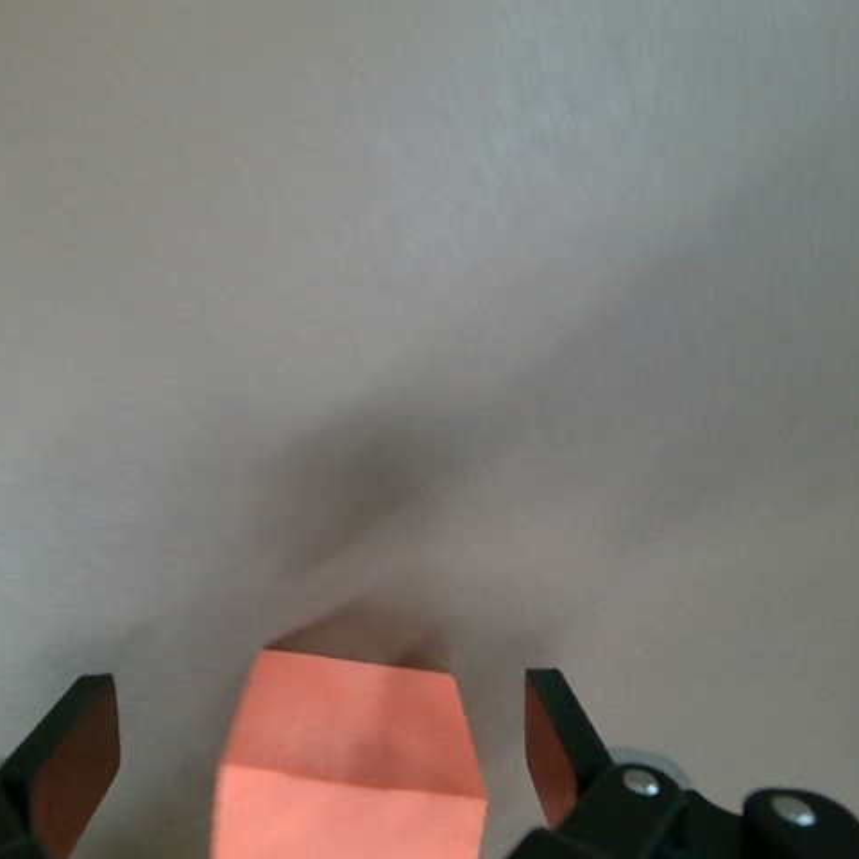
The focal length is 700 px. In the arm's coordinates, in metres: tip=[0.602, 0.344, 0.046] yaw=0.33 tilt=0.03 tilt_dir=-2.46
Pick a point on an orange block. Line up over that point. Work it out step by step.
Orange block: pixel (349, 761)
Going straight down, the gripper lands at: (334, 607)
Offset right in the image ≈ 0.006 m
Offset up in the image ≈ -0.022 m
Image right, in the arm's axes = (cos(yaw), sin(yaw)) = (cos(0.33), sin(0.33)) = (0.946, 0.324)
Image up, in the arm's axes = (-sin(yaw), cos(yaw)) = (-0.324, 0.946)
Move = offset right × image right + offset up × image up = 0.006 × (0.946, 0.324) + (-0.022) × (-0.324, 0.946) = (0.013, -0.019) m
Goal = tip + move = (0.602, 0.344) + (0.013, -0.019) = (0.615, 0.325) m
Distance to move = √(0.013² + (-0.019)²) = 0.023 m
Lined up before the move (within 0.02 m)? 0.023 ≥ 0.02, so no
